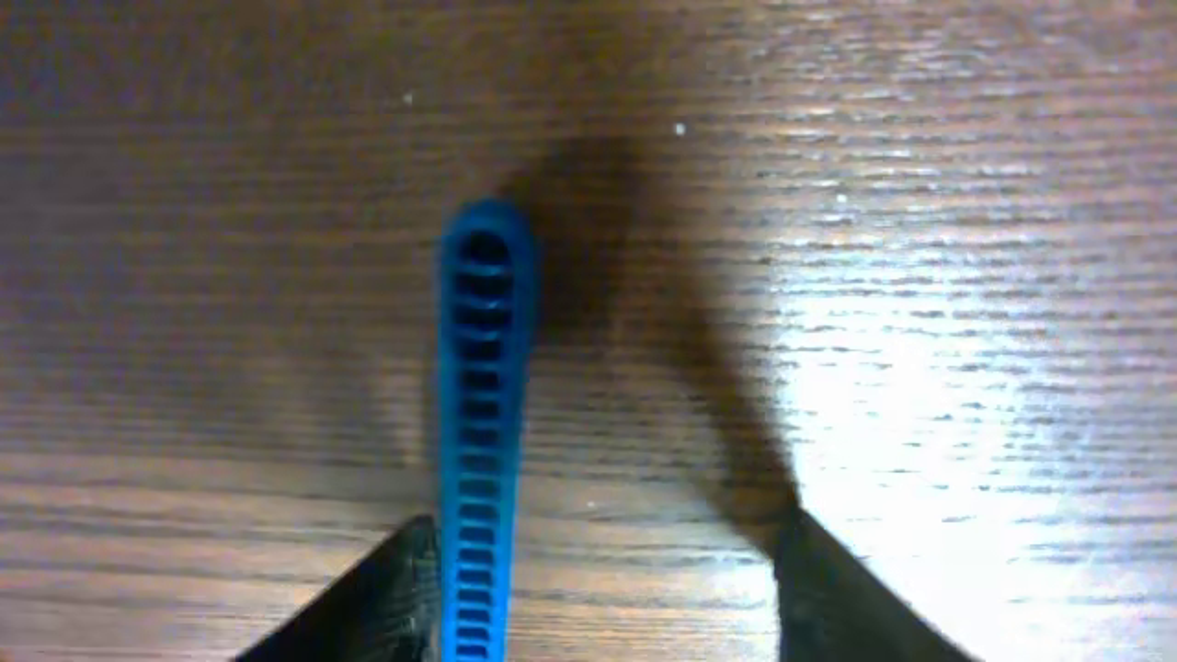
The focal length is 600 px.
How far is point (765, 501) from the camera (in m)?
0.095
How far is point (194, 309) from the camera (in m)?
0.085
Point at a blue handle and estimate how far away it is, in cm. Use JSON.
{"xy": [488, 247], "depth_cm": 7.6}
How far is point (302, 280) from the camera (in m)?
0.083
